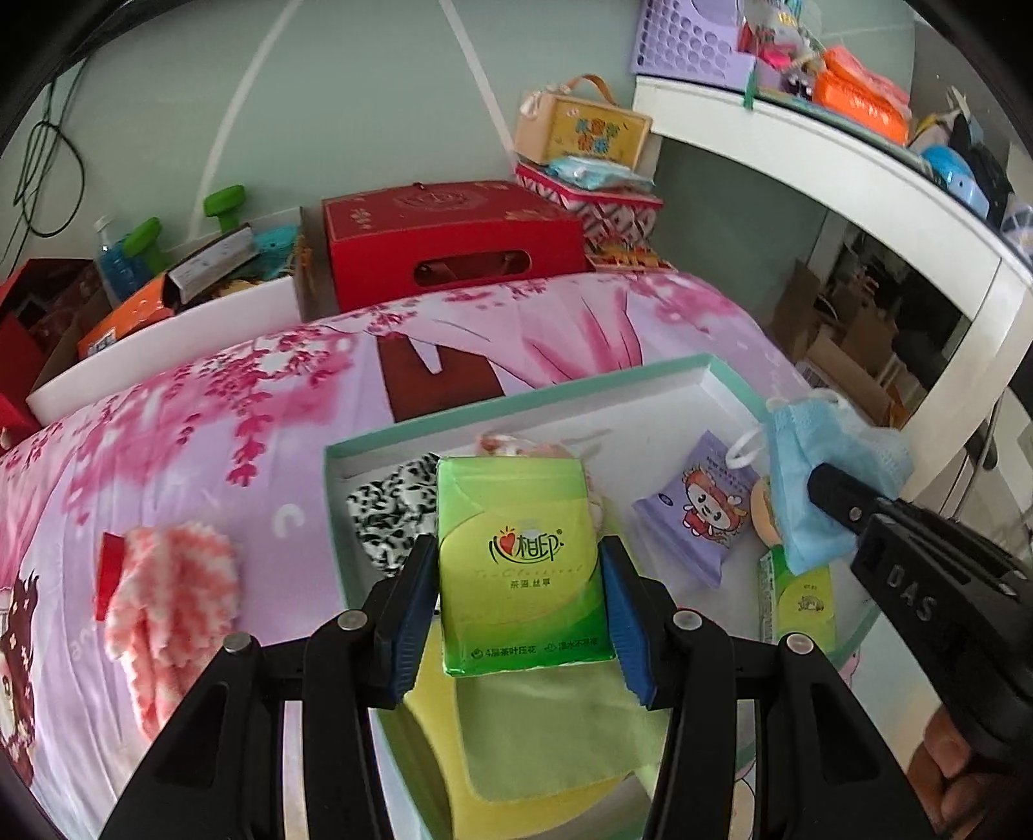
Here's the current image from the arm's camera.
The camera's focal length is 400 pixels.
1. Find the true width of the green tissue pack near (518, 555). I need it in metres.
0.044 m
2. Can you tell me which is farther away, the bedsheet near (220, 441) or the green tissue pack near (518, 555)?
The bedsheet
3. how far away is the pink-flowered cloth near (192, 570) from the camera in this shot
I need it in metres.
0.153 m
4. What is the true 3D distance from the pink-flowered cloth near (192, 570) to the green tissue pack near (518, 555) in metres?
0.185 m
